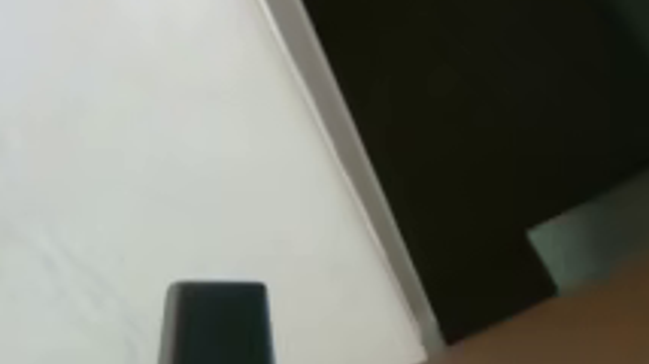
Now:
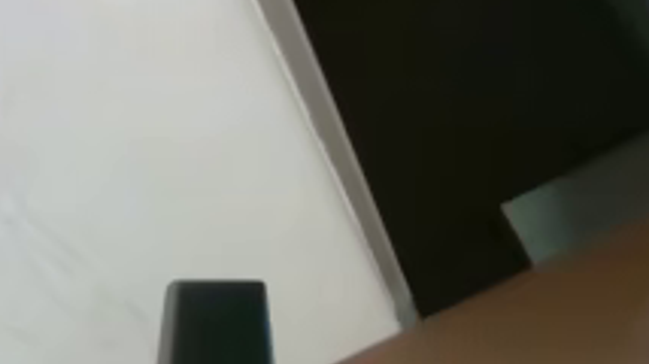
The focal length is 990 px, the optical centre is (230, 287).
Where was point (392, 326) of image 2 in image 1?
[418, 353]
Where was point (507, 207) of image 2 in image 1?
[532, 234]
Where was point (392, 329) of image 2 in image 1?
[418, 356]
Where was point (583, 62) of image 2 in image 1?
[604, 91]
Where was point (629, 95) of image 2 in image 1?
out of view
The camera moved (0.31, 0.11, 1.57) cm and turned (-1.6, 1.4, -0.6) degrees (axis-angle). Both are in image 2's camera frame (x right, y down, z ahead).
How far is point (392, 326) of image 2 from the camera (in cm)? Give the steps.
Match in image 1: (418, 353)
Lens distortion: small
With the camera's turn undone = (418, 353) rotated by (1.6, -1.4, 0.6) degrees = (392, 327)
Shift in y = 327 − 326 = 1 px, too small to triangulate
Depth ≈ 117.5 cm
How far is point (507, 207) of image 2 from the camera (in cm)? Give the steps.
Match in image 1: (532, 234)
Lens distortion: small
With the camera's turn undone = (532, 234) rotated by (1.6, -1.4, 0.6) degrees = (507, 210)
Shift in y = 210 − 207 = 3 px, too small to triangulate
Depth ≈ 103.8 cm
